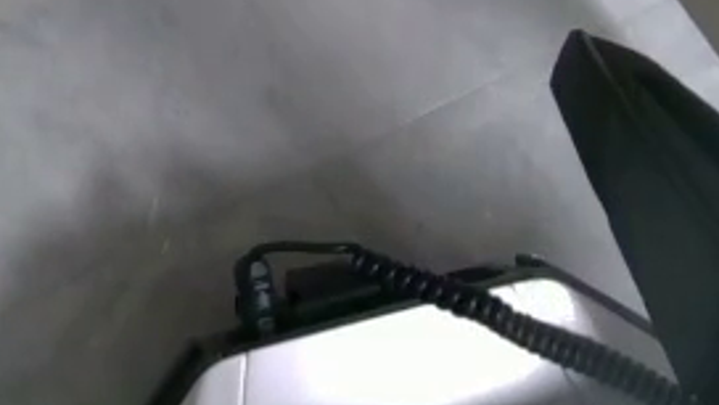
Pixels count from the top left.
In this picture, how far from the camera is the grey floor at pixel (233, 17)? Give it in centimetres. It's roughly 73.4 cm from the lens.
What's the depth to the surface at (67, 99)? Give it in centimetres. That's 69.3 cm.
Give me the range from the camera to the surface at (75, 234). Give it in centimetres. Close to 70.7 cm.
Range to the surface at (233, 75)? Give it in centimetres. The depth is 73.9 cm.
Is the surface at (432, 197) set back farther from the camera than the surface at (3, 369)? yes
